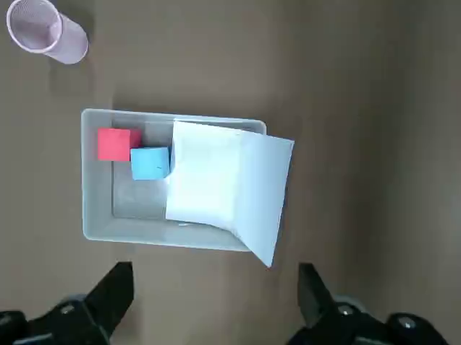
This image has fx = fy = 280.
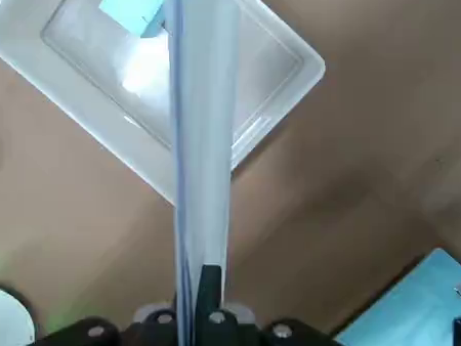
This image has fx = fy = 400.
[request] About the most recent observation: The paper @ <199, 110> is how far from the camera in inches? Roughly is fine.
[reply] Approximately 5 inches.
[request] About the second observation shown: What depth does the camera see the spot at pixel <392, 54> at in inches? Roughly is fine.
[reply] Approximately 20 inches.
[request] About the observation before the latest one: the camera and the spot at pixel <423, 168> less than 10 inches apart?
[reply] No.
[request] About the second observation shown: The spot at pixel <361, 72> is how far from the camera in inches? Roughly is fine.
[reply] Approximately 20 inches.
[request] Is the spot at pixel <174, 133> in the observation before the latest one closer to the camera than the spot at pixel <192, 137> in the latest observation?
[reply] No.
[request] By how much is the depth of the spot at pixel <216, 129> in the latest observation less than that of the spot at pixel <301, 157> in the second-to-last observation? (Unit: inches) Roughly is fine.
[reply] 17 inches.
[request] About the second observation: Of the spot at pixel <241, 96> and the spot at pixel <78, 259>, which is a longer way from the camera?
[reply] The spot at pixel <78, 259>.
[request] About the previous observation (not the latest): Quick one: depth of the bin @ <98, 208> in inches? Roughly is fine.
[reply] Approximately 22 inches.
